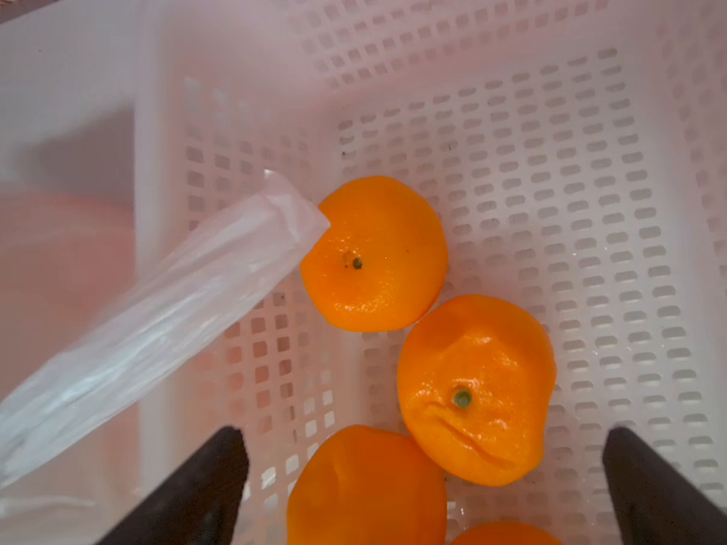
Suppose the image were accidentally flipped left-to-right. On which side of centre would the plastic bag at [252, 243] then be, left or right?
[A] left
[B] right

B

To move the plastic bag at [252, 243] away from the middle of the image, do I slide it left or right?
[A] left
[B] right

A

